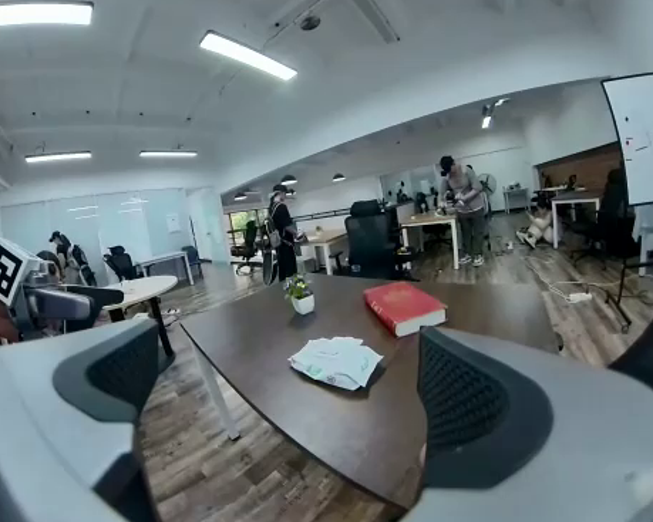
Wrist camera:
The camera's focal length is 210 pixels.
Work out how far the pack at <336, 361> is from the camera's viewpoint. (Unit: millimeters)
500 mm
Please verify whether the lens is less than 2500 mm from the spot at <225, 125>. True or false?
false
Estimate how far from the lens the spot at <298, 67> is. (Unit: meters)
2.660 m
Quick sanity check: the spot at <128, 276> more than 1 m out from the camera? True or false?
true
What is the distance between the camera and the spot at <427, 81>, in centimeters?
221.9 cm
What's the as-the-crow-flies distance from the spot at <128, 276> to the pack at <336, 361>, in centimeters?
394.1 cm
